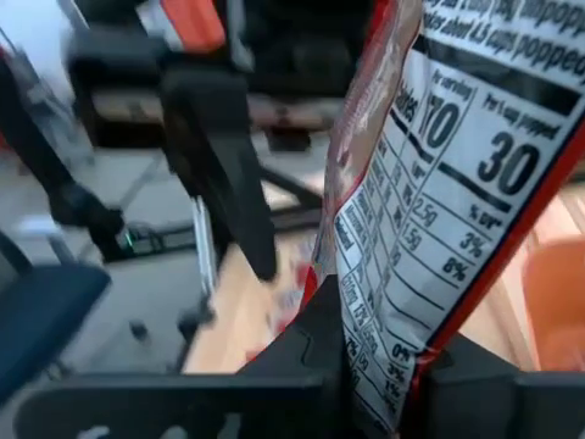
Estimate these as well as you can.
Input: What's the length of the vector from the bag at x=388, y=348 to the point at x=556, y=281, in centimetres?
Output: 38.7cm
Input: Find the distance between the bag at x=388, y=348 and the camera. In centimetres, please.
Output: 6.4cm
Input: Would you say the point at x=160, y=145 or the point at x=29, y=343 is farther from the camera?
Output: the point at x=29, y=343
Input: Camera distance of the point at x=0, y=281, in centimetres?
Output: 140.3cm
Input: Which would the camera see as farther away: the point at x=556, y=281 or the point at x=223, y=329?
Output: the point at x=223, y=329
